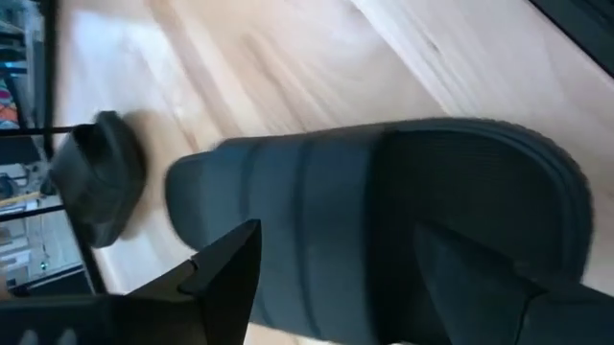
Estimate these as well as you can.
The estimated depth of the spot at 160,185 from the camera is 33 cm.
In this image, the depth of the spot at 530,149 is roughly 10 cm.
The camera is separated from the spot at 140,19 by 30 cm.
Between the spot at 413,87 and the spot at 140,19, the distance is 29 cm.
From the viewpoint of this photo, the spot at 180,120 is 28 cm away.
Measured from the camera, the spot at 97,273 is 62 cm away.
